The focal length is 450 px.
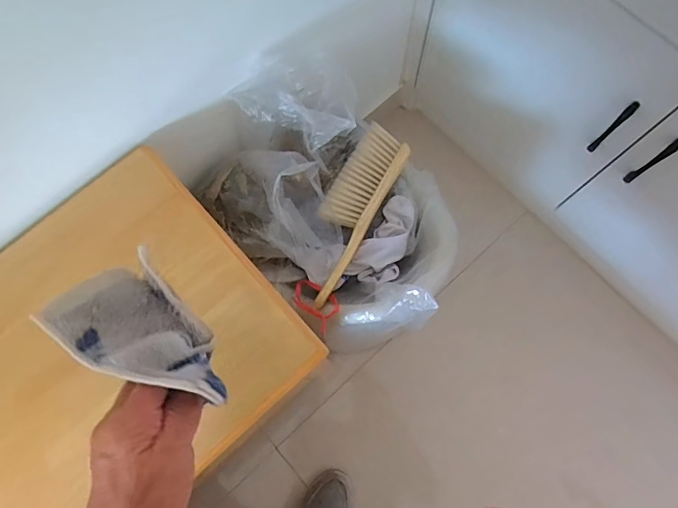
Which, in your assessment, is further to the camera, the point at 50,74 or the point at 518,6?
the point at 50,74

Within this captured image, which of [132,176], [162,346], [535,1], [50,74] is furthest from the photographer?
[50,74]

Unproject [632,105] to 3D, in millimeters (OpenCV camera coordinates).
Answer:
(442, -223, 684)

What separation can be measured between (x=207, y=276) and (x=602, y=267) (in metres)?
0.900

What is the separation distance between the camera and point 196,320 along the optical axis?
13.90 inches

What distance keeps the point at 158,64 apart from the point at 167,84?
5.0 centimetres

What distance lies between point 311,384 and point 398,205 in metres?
0.458

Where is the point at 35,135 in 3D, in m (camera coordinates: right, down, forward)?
(-0.576, -0.226, 0.865)

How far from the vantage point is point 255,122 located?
690mm

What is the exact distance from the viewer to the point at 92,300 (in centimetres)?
35.9

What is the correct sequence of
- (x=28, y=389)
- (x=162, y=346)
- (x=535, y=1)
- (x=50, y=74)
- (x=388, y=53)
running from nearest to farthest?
1. (x=162, y=346)
2. (x=28, y=389)
3. (x=535, y=1)
4. (x=50, y=74)
5. (x=388, y=53)

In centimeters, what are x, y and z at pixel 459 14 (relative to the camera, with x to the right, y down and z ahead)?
(22.7, -45.2, 85.9)

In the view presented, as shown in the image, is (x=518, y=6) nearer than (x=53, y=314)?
No

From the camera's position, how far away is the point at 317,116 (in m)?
0.650

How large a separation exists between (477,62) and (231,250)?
66.6 centimetres

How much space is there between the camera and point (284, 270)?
80.8cm

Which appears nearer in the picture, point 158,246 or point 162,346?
point 162,346

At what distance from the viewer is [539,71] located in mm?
818

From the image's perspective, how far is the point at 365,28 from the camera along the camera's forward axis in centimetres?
95.4

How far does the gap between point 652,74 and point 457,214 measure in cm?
67.2

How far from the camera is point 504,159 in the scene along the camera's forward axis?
106.0 centimetres

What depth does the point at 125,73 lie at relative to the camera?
3.111 feet

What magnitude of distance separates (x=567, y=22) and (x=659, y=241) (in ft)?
1.477
